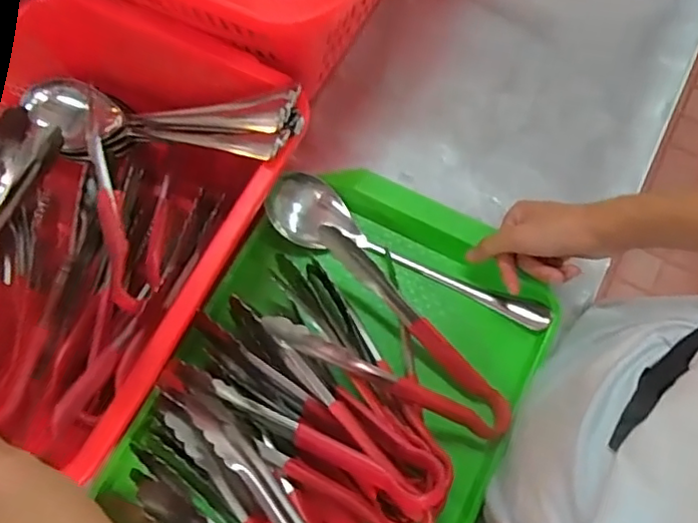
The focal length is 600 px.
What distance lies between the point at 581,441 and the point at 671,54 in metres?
0.501

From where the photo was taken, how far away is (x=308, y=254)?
22.85 inches

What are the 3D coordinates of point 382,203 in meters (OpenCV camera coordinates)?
(0.033, -0.056, 0.587)

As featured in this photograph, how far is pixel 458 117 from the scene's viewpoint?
2.145 ft

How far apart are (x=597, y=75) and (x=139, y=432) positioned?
58.9cm

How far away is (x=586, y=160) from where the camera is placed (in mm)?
623

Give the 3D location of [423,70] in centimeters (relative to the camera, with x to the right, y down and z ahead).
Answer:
(8.3, -21.3, 66.9)

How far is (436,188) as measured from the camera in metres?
0.625

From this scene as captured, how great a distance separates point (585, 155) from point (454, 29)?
211mm

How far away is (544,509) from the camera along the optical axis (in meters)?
0.375

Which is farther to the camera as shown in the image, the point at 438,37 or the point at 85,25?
the point at 438,37

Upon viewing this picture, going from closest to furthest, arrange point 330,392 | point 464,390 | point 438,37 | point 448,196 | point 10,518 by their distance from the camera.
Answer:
1. point 10,518
2. point 330,392
3. point 464,390
4. point 448,196
5. point 438,37

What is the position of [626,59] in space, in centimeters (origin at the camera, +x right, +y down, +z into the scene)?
(30.8, -22.5, 66.8)

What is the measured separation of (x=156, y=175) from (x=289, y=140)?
197 mm

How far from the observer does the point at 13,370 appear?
1.639 feet

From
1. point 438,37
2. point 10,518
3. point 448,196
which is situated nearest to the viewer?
point 10,518

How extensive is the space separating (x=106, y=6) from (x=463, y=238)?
40.0 centimetres

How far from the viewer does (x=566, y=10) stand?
709 mm

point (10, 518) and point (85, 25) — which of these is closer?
point (10, 518)

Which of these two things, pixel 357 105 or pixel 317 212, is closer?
pixel 317 212

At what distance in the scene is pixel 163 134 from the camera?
566 millimetres

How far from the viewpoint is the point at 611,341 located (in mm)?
425

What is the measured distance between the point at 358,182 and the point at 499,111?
0.614 feet
